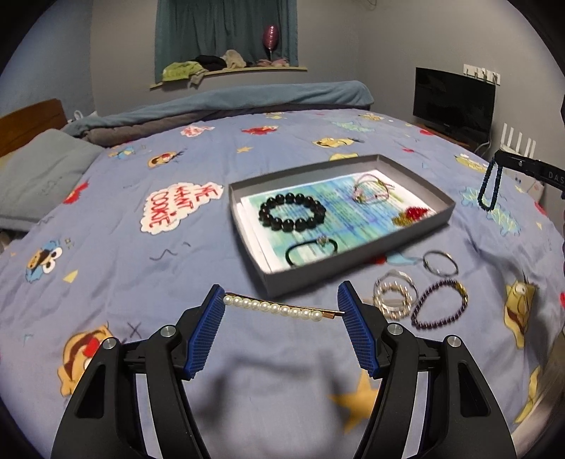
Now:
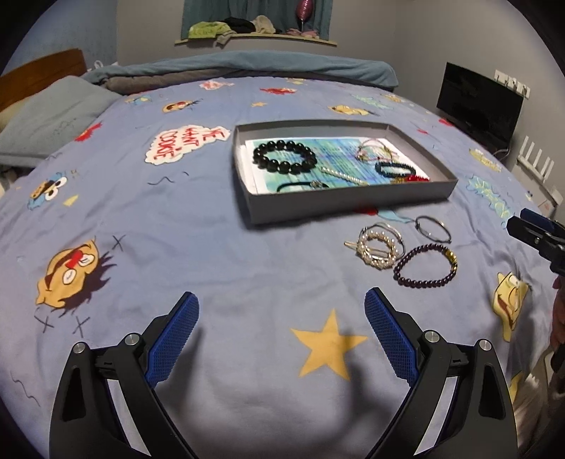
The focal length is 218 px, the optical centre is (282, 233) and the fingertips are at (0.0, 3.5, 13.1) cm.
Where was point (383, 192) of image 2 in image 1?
[390, 240]
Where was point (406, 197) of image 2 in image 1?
[411, 237]
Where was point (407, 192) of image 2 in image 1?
[412, 232]
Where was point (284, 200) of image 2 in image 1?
[300, 272]
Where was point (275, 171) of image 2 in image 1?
[279, 229]
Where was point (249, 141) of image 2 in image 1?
[244, 198]
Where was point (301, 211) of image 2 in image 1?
[315, 277]
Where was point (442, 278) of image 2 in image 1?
[456, 312]
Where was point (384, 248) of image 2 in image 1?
[398, 297]
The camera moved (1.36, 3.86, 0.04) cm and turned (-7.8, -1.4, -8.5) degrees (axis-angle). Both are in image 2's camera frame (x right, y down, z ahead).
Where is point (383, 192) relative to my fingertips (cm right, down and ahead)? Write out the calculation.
Same point in image 1: (390, 240)
Lens distortion: too large to triangulate
Estimated depth: about 20.8 cm
Right of the camera: about 10.6 cm
Down from the camera: about -4.3 cm
From the fingertips = (right, down, depth) - fingertips = (10.6, -4.3, 20.8) - (0.0, 3.5, 13.1) = (10.6, -7.8, 7.7) cm
Would the fingertips close on that exact spot? no
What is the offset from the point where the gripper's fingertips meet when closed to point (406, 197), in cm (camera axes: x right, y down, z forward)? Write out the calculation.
Same point in image 1: (411, 237)
Lens distortion: too large to triangulate
Estimated depth: about 22.4 cm
Right of the camera: about 14.6 cm
Down from the camera: about -4.2 cm
From the fingertips = (right, down, depth) - fingertips = (14.6, -4.2, 22.4) - (0.0, 3.5, 13.1) = (14.6, -7.7, 9.3) cm
Would the fingertips close on that exact spot? no
